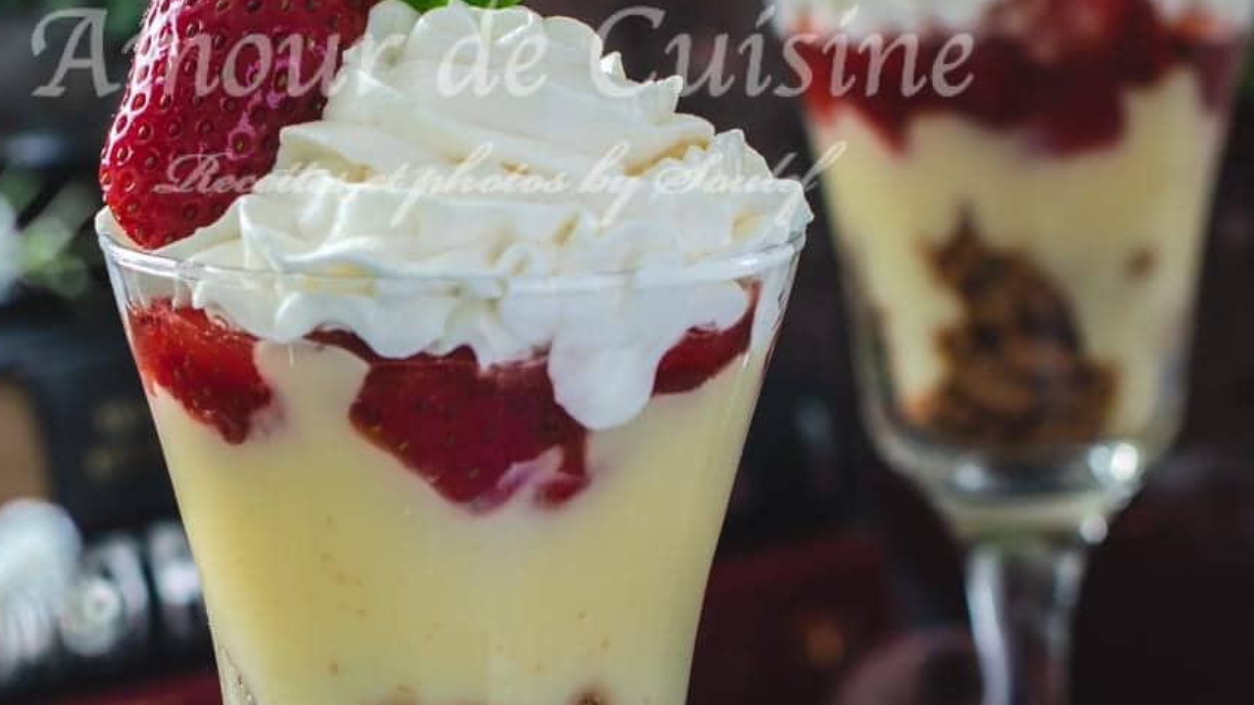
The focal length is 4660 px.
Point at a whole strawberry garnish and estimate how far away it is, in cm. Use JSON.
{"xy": [262, 24], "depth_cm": 52.3}
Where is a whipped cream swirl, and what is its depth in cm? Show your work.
Position in the image: (502, 208)
Endpoints: (106, 222), (802, 222)
Span in pixels = 802 - 106 = 696 px
Actual span ~ 7.8 cm
Depth = focal length * actual span / span in pixels = 4660 * 7.8 / 696 = 52.2 cm
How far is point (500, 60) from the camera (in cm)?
53.2
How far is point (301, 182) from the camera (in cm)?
52.1
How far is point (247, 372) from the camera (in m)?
0.527
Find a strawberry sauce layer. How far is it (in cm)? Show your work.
Position in the image: (418, 403)
Endpoints: (142, 372), (735, 359)
Span in pixels = sqrt((735 - 142)**2 + (372 - 359)**2) = 593 px
Actual span ~ 6.7 cm
Depth = focal length * actual span / span in pixels = 4660 * 6.7 / 593 = 52.7 cm
